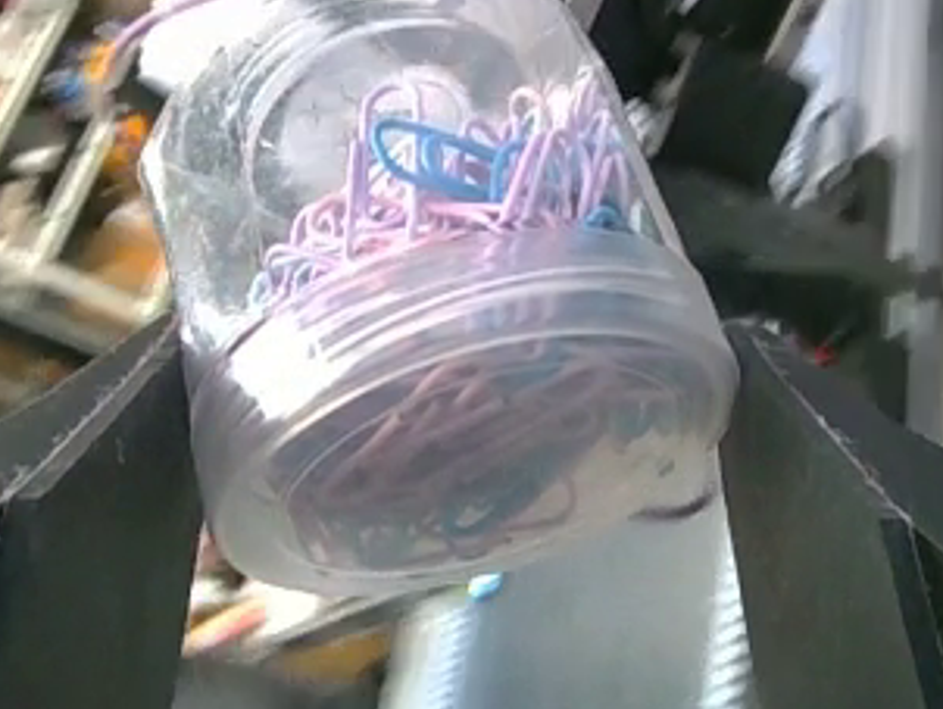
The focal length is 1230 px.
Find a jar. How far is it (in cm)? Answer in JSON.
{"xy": [460, 357], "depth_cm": 11.4}
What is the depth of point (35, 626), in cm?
8.4
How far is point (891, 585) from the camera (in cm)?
8.3
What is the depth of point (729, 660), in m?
0.66
